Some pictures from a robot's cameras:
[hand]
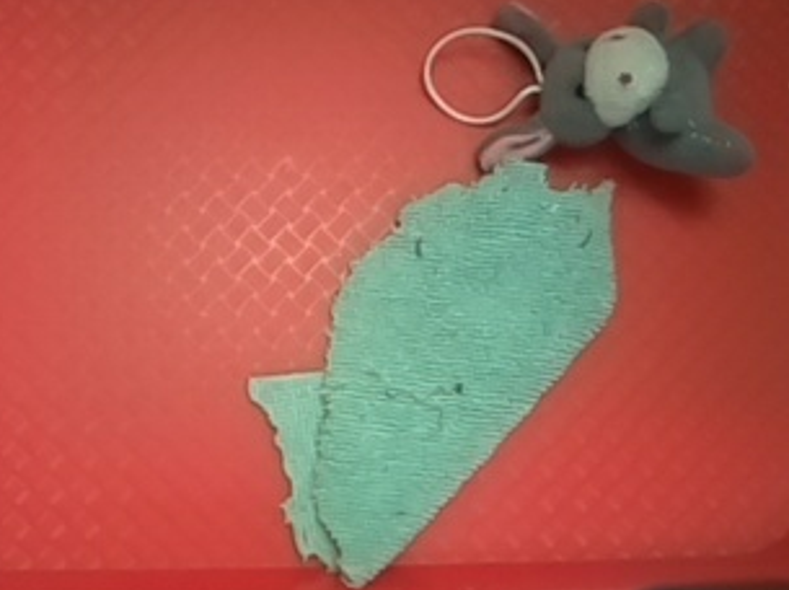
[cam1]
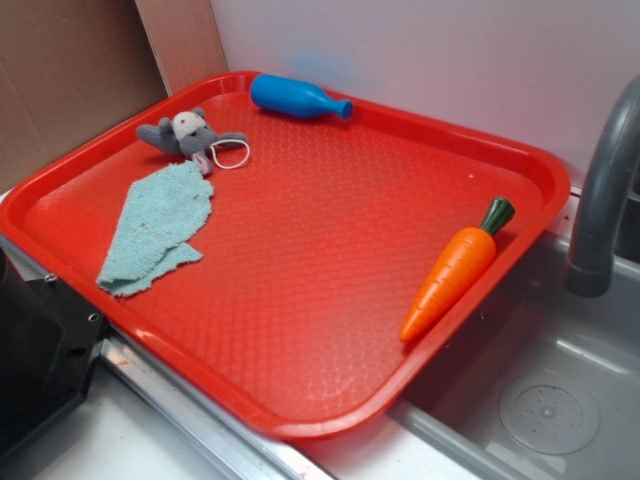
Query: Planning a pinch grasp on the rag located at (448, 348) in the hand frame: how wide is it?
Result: approximately 7.7 centimetres
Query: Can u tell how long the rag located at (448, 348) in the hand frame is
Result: approximately 14.8 centimetres
